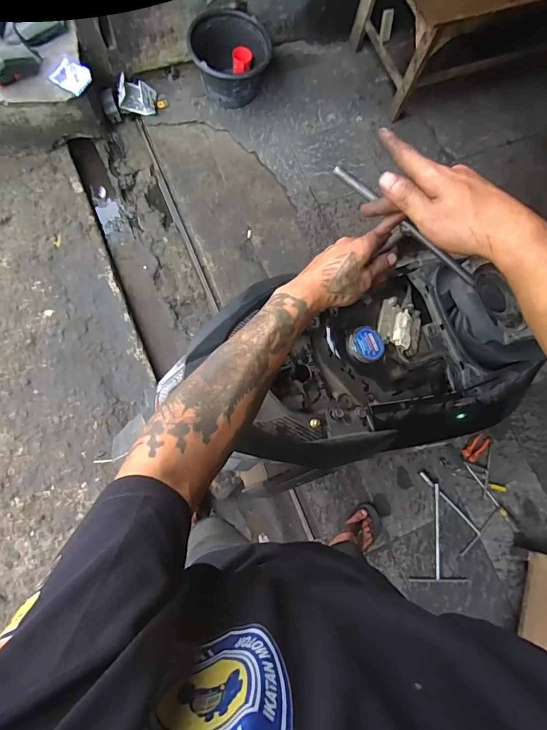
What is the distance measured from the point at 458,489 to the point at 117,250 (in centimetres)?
147.2

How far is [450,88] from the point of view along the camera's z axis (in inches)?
65.14

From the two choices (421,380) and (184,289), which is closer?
(421,380)

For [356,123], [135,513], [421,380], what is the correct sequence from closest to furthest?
[135,513] < [421,380] < [356,123]

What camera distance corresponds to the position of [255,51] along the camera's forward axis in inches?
57.82

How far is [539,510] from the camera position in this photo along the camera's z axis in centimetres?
130.7

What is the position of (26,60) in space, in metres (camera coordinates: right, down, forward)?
(-0.793, -0.978, 1.268)

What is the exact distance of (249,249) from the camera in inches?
56.75

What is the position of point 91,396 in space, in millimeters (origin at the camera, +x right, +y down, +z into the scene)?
(-602, 105, 1291)

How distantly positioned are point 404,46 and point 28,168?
5.283ft

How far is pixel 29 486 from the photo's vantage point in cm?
122.8

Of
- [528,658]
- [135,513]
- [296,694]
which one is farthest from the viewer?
[528,658]

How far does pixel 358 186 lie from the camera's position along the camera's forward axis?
40.0 centimetres

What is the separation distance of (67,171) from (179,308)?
0.657 m

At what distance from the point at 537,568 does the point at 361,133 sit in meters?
1.673

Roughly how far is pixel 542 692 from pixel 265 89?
185.0cm

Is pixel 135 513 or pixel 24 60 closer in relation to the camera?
pixel 135 513

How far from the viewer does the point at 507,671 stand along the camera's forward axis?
0.247 meters

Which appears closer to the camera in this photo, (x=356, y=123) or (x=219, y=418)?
(x=219, y=418)

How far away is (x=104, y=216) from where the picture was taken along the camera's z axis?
148.6 centimetres

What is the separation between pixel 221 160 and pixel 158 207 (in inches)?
11.79

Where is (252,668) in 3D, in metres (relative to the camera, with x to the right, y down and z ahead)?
(-0.011, 0.162, 0.208)

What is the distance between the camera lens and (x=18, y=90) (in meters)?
1.261
